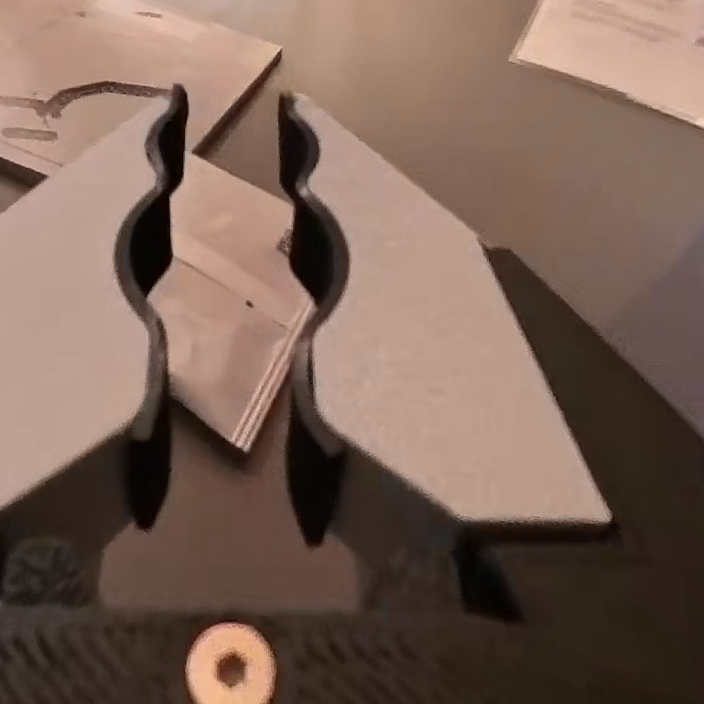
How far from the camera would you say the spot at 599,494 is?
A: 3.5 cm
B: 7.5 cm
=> B
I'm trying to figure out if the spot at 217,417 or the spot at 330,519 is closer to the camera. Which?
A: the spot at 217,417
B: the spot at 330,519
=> B
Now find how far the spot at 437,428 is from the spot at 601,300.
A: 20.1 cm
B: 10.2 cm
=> A
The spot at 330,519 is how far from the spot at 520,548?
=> 2.1 cm.
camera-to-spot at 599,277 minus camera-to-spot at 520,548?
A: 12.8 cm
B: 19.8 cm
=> B
